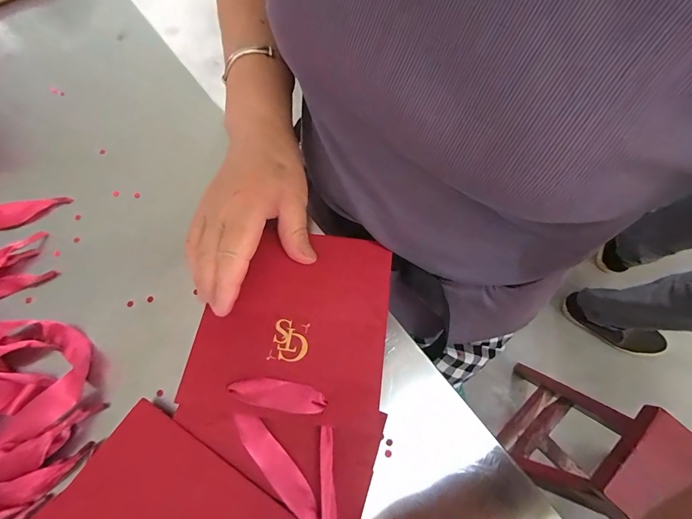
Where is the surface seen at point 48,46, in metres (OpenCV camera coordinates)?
(-0.328, -0.235, 0.363)

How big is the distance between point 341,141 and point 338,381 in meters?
0.170

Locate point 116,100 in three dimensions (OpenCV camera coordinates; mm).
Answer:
(-236, -164, 339)

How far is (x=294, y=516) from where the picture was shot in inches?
8.06

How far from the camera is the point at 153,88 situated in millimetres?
357

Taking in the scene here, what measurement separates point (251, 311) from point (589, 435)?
1.050 metres

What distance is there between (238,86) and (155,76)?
0.164 metres

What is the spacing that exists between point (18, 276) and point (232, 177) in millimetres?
201

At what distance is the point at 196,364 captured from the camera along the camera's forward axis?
237 millimetres

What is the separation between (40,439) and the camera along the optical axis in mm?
215

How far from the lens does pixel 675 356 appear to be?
0.925 meters

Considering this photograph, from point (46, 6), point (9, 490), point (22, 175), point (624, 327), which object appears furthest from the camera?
point (624, 327)

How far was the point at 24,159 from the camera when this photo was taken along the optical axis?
1.074 ft

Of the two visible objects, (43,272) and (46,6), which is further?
(46,6)

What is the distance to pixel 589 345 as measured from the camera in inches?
43.95

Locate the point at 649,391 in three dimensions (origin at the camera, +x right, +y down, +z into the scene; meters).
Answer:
(0.831, 0.362, 0.903)

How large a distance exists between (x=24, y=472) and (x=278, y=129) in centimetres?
28.6

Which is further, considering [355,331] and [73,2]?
[73,2]

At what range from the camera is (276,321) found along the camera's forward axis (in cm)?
25.2

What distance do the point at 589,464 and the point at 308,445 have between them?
96.0 centimetres

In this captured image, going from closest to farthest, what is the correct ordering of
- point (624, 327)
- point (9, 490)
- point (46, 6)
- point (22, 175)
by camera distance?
point (9, 490)
point (22, 175)
point (46, 6)
point (624, 327)

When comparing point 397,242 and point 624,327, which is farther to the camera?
point 624,327

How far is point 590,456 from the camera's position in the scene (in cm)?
83.6
